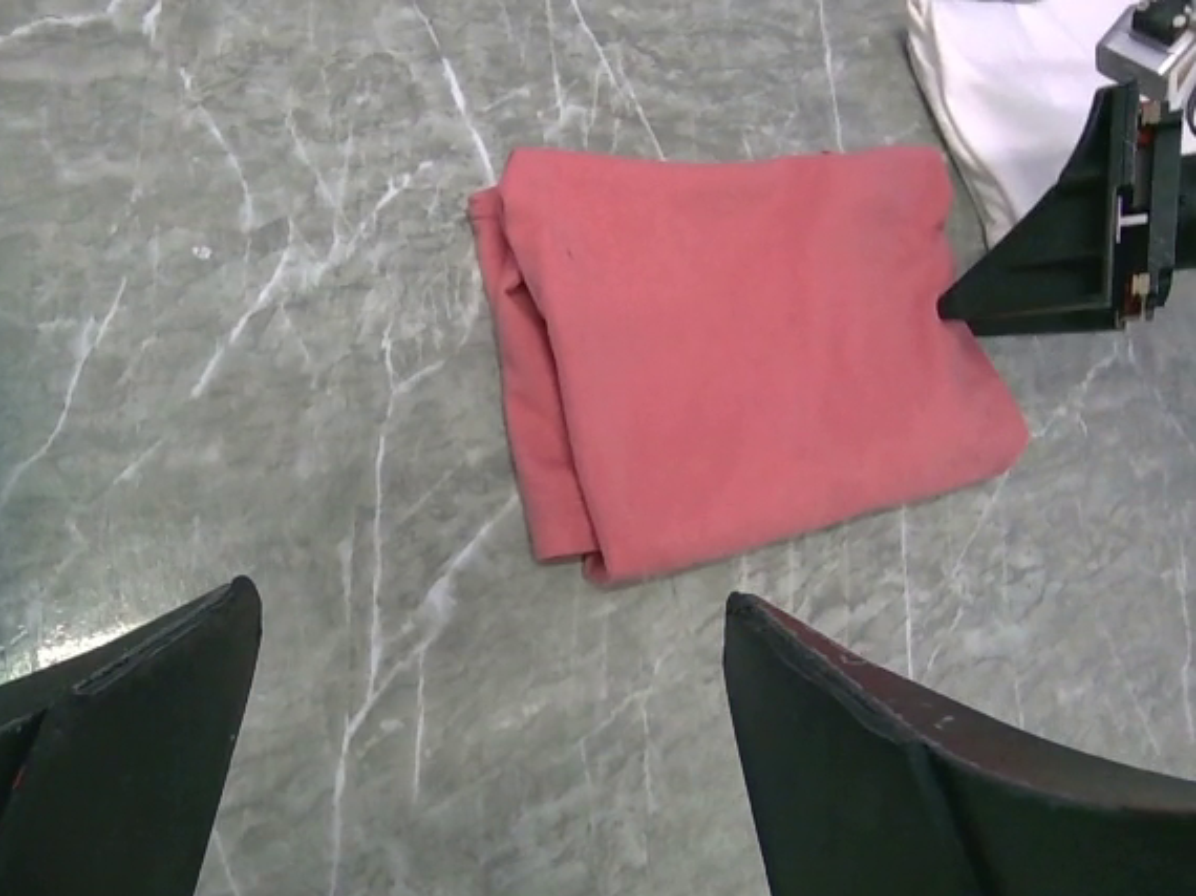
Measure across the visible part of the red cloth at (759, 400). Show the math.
Real size ≈ 19.6 cm
Opposite edges: (707, 165), (790, 536)
Size in the image = sqrt((790 - 707)^2 + (536 - 165)^2) = 380 px
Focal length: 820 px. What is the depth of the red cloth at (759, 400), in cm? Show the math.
Distance = focal length * real size / size in the image = 820 * 19.6 / 380 = 42.3 cm
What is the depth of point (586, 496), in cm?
35.7
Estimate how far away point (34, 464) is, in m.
0.307
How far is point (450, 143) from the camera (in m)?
0.412
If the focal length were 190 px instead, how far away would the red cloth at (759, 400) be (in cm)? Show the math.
Distance = focal length * real size / size in the image = 190 * 19.6 / 380 = 9.8 cm
